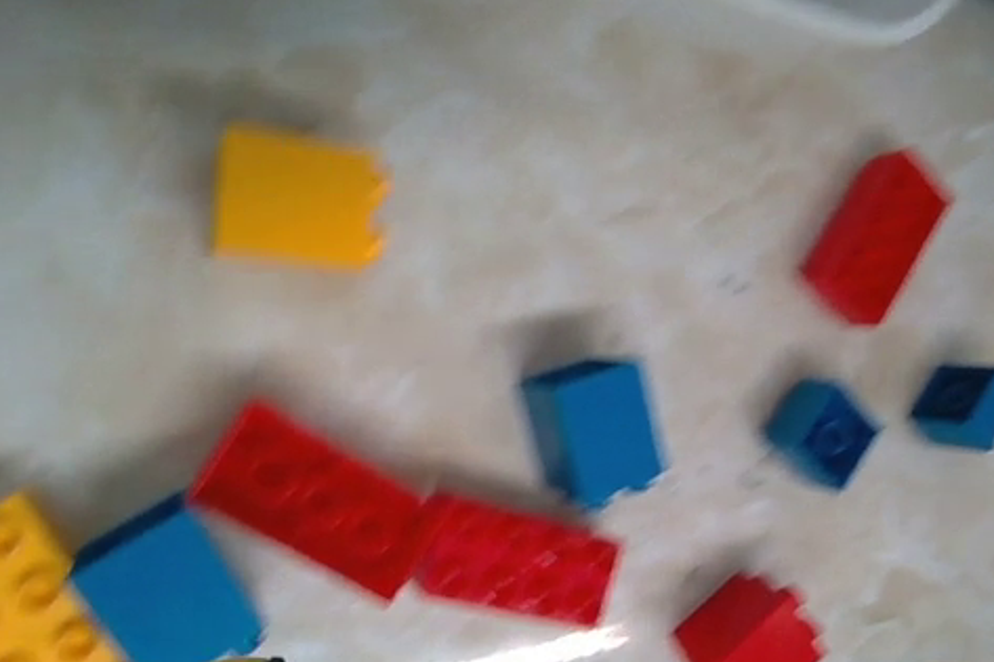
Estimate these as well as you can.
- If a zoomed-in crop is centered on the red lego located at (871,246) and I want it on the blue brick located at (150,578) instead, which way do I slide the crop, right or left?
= left
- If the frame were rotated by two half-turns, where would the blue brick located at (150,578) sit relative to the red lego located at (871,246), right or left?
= left
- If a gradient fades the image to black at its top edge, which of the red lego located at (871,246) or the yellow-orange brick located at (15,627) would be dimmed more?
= the red lego
